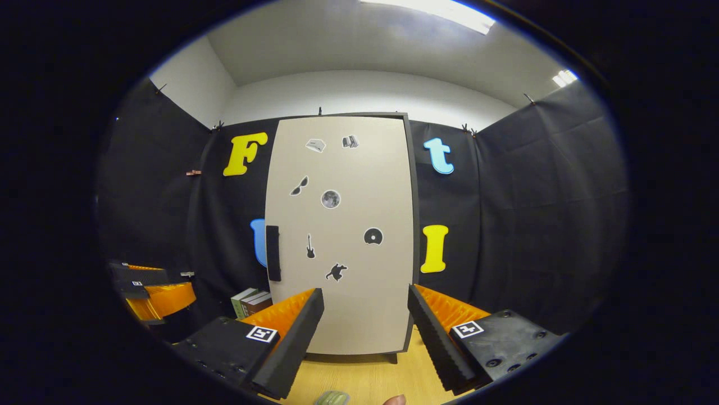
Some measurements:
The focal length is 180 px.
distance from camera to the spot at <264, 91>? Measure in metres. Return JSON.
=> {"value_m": 0.903}
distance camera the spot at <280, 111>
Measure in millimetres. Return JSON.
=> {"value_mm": 948}
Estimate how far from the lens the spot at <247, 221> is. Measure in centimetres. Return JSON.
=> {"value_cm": 79.9}
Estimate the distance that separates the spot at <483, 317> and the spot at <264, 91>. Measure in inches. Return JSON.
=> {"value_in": 59.5}
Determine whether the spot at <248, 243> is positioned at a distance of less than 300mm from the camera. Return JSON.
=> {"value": false}
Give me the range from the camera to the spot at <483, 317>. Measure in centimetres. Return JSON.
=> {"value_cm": 6.6}
